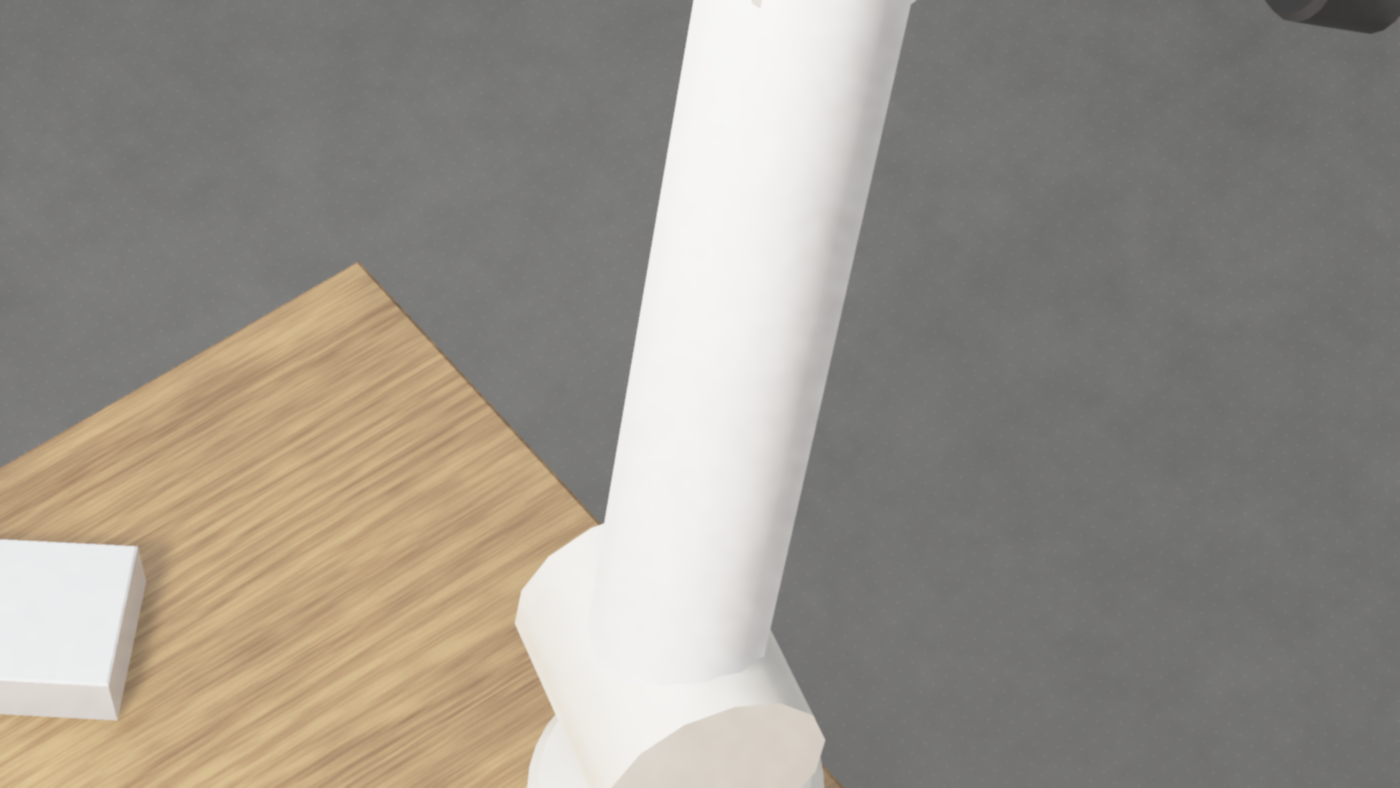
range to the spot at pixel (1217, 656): 2.30 m
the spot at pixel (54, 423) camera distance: 2.43 m
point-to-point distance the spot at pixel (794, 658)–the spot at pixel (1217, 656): 0.24 m
